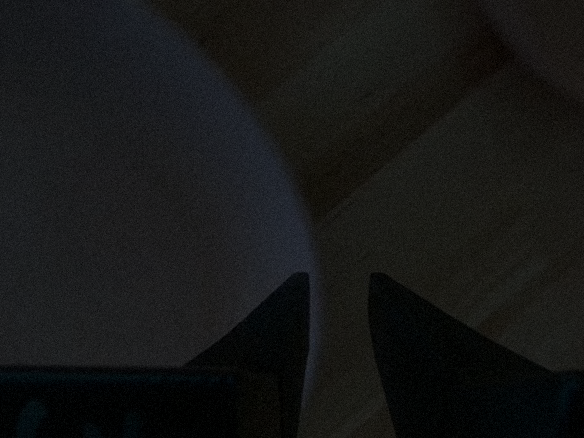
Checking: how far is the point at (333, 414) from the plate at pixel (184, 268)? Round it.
4 inches
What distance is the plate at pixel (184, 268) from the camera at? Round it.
5 inches
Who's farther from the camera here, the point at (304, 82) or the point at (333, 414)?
the point at (333, 414)
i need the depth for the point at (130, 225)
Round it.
5 inches
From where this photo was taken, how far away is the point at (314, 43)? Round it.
5 inches
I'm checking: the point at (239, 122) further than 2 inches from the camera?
yes
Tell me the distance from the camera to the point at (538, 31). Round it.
5 inches
